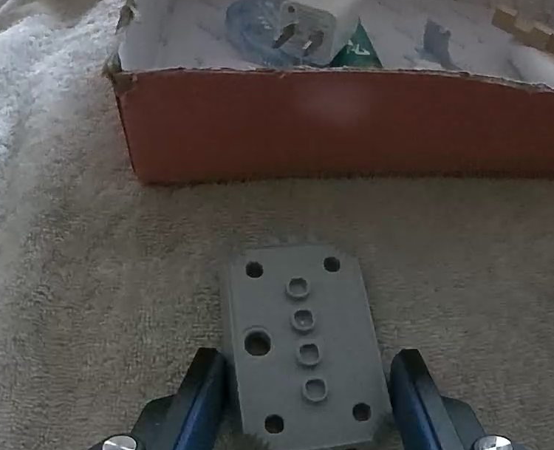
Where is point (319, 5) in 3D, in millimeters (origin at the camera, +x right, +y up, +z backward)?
(15, 86, -163)

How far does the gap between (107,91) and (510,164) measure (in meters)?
0.173

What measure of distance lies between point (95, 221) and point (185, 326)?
1.97 inches

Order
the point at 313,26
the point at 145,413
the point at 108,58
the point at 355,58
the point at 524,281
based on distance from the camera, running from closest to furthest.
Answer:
the point at 145,413, the point at 108,58, the point at 524,281, the point at 313,26, the point at 355,58

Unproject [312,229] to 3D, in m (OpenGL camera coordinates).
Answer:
(0.012, -0.001, -0.150)

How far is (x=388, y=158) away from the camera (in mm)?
155

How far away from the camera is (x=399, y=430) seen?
0.329ft

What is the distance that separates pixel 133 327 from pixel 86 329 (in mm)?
15

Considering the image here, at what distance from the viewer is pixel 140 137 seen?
5.42 inches

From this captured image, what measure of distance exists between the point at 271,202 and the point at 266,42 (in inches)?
3.20

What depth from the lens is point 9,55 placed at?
202 millimetres

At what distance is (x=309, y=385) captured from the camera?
11.3cm

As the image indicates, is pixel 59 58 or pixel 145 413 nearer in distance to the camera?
pixel 145 413

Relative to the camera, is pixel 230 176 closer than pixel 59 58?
Yes

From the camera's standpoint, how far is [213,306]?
0.431ft

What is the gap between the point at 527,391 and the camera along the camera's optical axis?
11.8 centimetres

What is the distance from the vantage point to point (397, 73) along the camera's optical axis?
0.404ft

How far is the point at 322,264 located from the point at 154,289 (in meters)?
0.051

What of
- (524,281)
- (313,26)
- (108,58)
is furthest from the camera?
(313,26)

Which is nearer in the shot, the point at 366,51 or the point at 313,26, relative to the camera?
the point at 313,26

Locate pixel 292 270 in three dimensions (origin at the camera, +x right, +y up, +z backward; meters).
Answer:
(0.004, -0.013, -0.132)

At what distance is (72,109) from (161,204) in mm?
71

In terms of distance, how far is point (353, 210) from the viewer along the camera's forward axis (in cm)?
15.5
